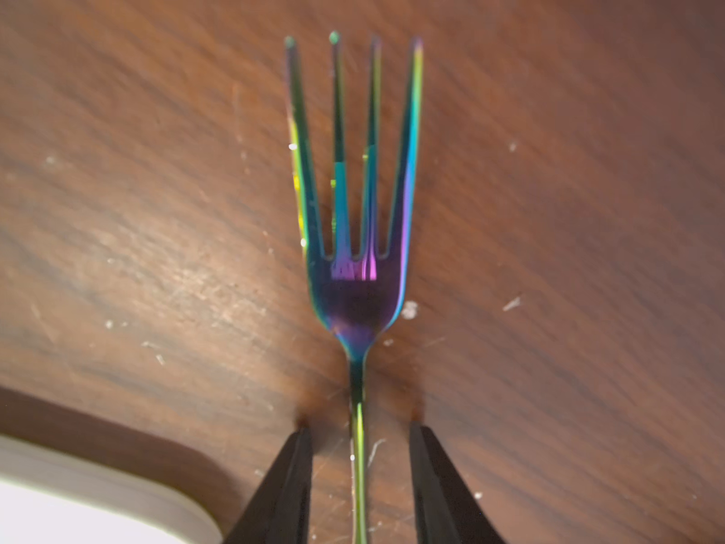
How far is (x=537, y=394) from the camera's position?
94mm

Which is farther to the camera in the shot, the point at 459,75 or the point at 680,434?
the point at 680,434

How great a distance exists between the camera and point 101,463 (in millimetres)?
96

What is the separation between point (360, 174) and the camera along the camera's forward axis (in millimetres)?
67

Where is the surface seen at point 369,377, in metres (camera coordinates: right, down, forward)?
(0.002, 0.029, 0.089)

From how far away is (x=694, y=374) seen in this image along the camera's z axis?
0.09 m

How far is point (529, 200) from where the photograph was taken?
7.2 cm

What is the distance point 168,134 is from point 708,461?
189mm

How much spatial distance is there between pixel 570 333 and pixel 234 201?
0.304 ft

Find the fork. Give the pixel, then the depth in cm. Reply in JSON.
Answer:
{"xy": [355, 300], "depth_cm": 7.6}

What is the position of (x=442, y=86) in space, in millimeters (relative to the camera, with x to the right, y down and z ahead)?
(16, -34, 62)

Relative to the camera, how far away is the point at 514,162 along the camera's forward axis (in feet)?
0.22

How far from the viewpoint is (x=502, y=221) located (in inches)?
2.87

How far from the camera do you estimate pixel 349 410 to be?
9.3 cm

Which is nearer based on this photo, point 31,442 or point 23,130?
point 23,130

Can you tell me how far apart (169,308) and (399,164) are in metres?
0.07

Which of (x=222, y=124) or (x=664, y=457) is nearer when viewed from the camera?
(x=222, y=124)

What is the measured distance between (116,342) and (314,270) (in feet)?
0.19
